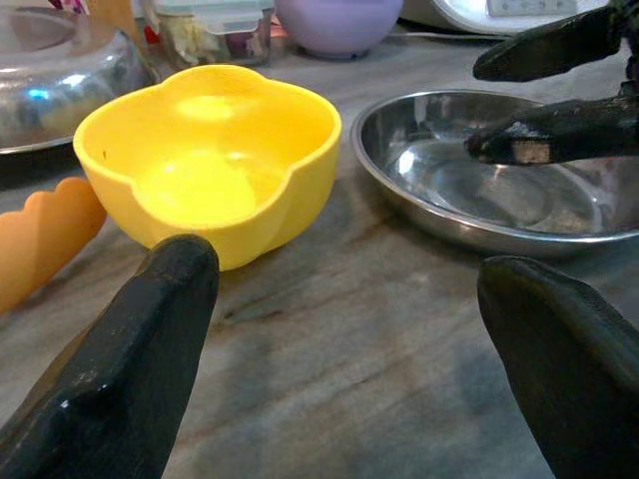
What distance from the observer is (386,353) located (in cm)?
15.0

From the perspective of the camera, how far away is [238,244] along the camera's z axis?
0.126m

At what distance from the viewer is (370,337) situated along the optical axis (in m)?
0.156

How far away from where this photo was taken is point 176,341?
72mm

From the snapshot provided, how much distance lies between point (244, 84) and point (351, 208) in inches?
3.46

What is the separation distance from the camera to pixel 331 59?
0.426 m

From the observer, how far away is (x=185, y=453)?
121mm

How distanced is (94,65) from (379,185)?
0.637 feet

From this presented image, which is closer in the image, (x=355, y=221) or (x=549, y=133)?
(x=549, y=133)

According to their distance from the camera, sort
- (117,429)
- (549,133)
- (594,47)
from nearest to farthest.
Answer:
(117,429)
(549,133)
(594,47)

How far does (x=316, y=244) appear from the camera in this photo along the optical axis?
196 mm

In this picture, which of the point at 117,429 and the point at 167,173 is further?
the point at 167,173

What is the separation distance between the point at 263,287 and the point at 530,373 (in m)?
0.115

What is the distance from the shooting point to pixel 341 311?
0.542 feet

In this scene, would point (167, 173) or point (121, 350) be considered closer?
point (121, 350)

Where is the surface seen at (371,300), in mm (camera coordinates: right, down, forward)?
(20, 27, 170)

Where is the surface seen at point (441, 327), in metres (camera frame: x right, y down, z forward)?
(0.046, 0.036, 0.160)

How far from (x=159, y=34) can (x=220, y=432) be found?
365 mm

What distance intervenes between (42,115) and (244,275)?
15.5 centimetres

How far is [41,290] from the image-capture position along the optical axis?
16.7 centimetres

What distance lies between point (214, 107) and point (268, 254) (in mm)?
92

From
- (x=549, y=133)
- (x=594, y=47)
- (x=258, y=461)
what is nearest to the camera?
(x=258, y=461)

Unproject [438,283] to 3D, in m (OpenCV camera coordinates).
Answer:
(0.050, 0.021, 0.178)
